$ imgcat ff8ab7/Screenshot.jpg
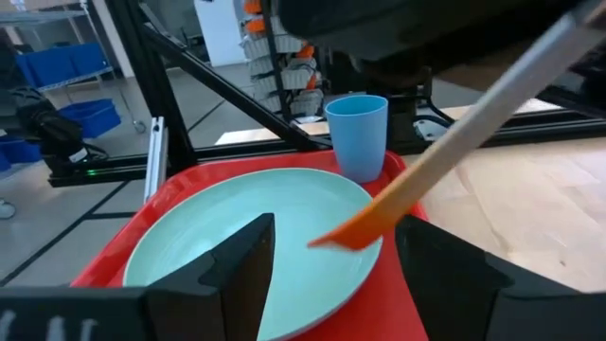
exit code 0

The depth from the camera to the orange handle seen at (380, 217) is 70 millimeters.
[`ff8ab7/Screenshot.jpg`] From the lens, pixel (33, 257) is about 1670 millimeters away.
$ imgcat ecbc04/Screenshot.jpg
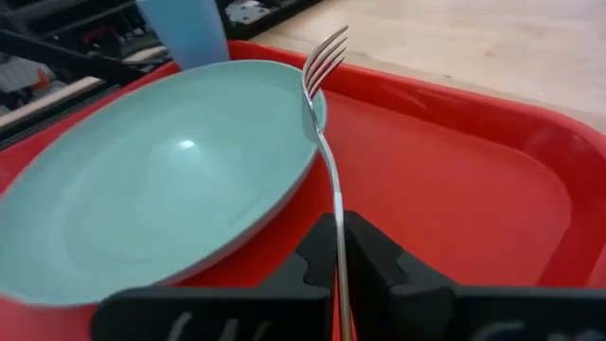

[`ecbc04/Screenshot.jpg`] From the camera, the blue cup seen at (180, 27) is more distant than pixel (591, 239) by 181 millimeters.
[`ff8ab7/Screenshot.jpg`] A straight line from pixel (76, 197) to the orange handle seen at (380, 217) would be 2672 millimeters long.
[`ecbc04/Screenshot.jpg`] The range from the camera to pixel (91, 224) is 220 millimeters.
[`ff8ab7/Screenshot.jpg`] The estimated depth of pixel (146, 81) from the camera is 457 millimeters.
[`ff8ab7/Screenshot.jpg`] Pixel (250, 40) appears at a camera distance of 2200 millimeters.
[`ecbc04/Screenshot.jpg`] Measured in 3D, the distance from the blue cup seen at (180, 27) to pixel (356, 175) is 244 millimeters.
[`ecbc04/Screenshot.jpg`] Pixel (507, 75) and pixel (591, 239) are 176 millimeters apart.
